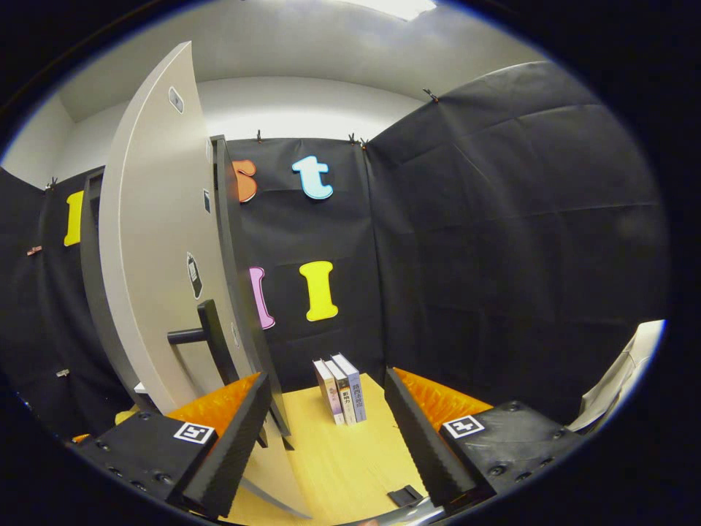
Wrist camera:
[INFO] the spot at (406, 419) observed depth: 9.2 centimetres
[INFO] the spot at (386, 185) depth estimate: 115.4 centimetres
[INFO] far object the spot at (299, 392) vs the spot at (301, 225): the spot at (301, 225)
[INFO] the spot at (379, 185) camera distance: 120.7 centimetres
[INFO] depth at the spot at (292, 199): 105.3 centimetres
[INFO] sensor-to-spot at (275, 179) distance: 101.2 centimetres
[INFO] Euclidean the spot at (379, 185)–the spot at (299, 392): 122.1 centimetres
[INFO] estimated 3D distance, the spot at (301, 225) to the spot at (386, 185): 50.1 centimetres
